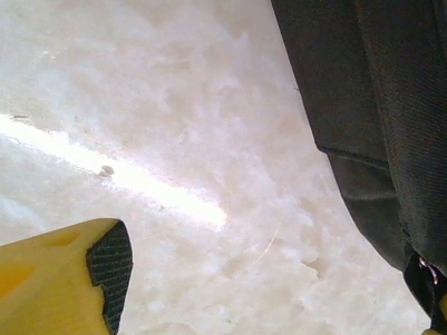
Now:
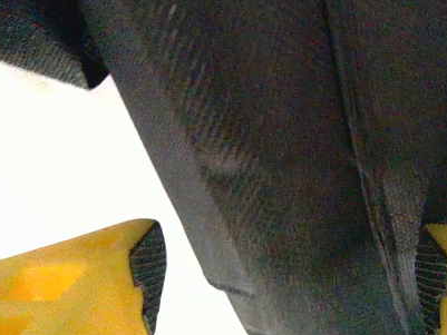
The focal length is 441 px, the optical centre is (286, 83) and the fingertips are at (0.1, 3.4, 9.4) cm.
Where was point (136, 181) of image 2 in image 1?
[271, 63]
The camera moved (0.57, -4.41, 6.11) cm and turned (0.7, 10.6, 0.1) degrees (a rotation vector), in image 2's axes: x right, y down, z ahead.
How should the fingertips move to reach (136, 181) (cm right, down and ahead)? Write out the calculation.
Same point in image 1: (271, 63)
Lens distortion: small
With the camera's turn undone = (271, 63) rotated by (-0.7, -10.6, -0.1) degrees = (188, 68)
Parallax in y = 68 - 181 = -113 px
Pixels from centre = 68 - 83 = -15 px
Depth = (focal length · move down - pixels from centre · move ahead) / parallax = (441 · (-4.41) - (-15) · 6.11) / (-113) = (-1944.81 - (-91.65)) / (-113) = -1853.16 / (-113) = 16.4 cm
Right of the camera = (x - centre x) · depth / focal length = (136 - 286) · 16.4 / 441 = -5.6 cm
Down from the camera = (y - centre y) · depth / focal length = (181 - 83) · 16.4 / 441 = 3.6 cm
From the fingertips = (right, down, depth) - fingertips = (-5.6, 3.6, 16.4) - (0.1, 3.4, 9.4) = (-5.7, 0.2, 7.0) cm
Between the fingers? no
